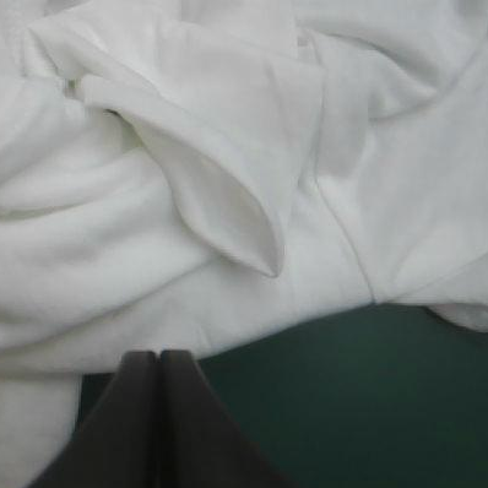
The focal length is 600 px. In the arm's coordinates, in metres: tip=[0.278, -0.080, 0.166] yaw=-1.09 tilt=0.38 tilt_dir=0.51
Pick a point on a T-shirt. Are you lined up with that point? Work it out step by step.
T-shirt: at (76, 216)
Spot straight below the gripper: (165, 336)
Offset right in the image ≈ -0.023 m
Offset up in the image ≈ 0.038 m
Image right, in the arm's axes = (cos(yaw), sin(yaw)) = (cos(-1.09), sin(-1.09)) = (0.462, -0.887)
Image up, in the arm's axes = (-sin(yaw), cos(yaw)) = (0.887, 0.462)
Move = offset right × image right + offset up × image up = -0.023 × (0.462, -0.887) + 0.038 × (0.887, 0.462) = (0.023, 0.038) m
New position = tip + move = (0.278, -0.080) + (0.023, 0.038) = (0.301, -0.042) m
Length of the move = √(0.023² + 0.038²) = 0.044 m
Lined up (within 0.02 m)? 0.044 ≥ 0.02, so no
